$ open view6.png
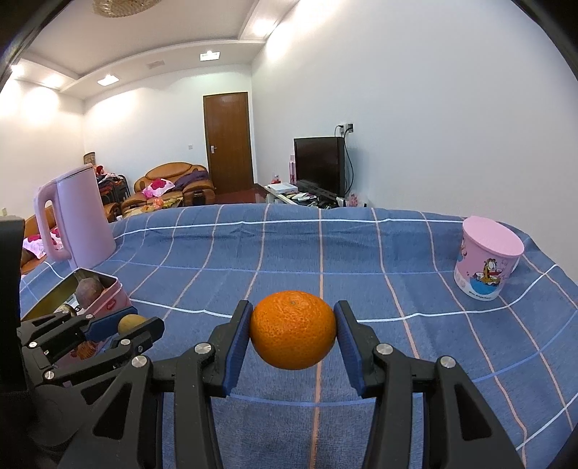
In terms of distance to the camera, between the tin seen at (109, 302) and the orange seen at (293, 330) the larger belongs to the tin.
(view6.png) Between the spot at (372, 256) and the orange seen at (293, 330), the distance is 24.8 centimetres.
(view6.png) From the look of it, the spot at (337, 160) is 146.3 centimetres from the camera.
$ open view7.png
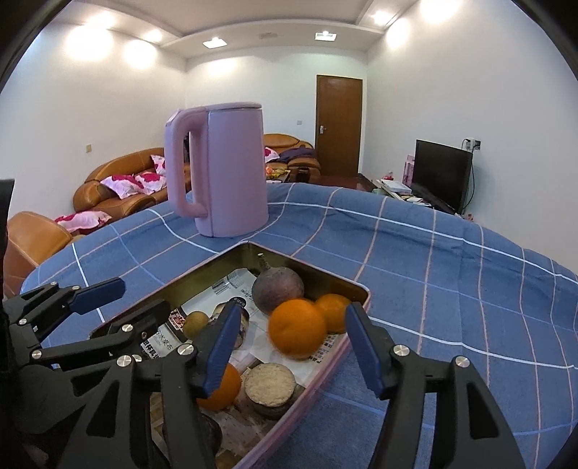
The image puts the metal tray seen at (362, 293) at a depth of 17.6 centimetres.
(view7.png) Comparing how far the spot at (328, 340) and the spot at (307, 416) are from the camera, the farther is the spot at (328, 340).
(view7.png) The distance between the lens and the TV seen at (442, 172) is 132.7 centimetres.
